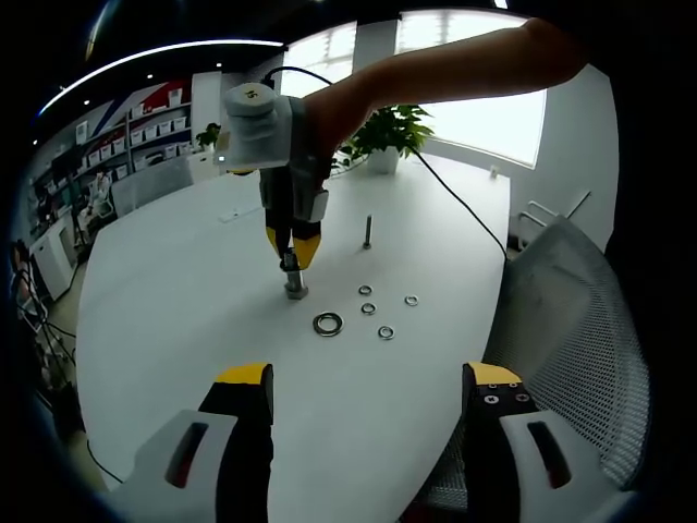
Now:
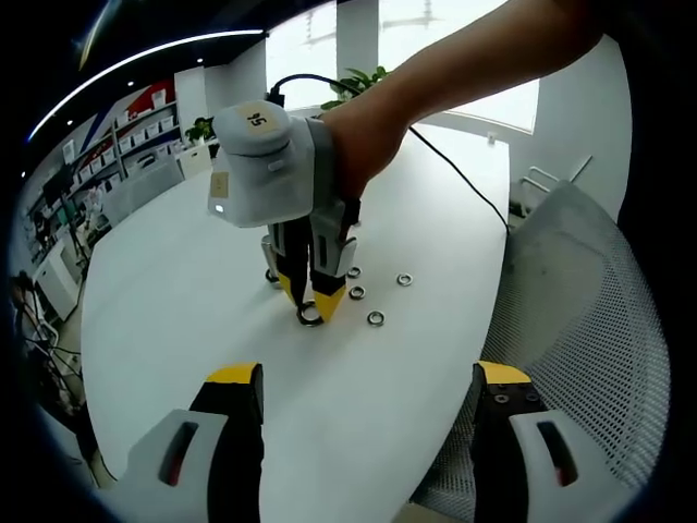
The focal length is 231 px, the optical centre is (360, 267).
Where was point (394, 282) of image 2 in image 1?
[402, 302]
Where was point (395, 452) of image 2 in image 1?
[401, 456]
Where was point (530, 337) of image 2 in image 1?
[525, 356]
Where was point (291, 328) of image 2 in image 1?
[302, 335]
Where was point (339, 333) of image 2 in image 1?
[348, 343]
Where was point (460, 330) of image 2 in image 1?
[461, 347]
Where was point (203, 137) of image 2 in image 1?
[213, 144]
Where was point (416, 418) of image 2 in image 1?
[420, 425]
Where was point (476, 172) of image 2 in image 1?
[478, 204]
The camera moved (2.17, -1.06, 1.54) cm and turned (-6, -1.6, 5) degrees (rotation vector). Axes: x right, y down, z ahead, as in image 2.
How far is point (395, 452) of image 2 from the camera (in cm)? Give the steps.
In image 1: (401, 456)
Lens distortion: too large to triangulate
Depth by eye ≈ 13.4 cm
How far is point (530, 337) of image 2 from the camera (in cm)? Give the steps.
In image 1: (525, 356)
Lens distortion: too large to triangulate
Depth by eye ≈ 18.9 cm
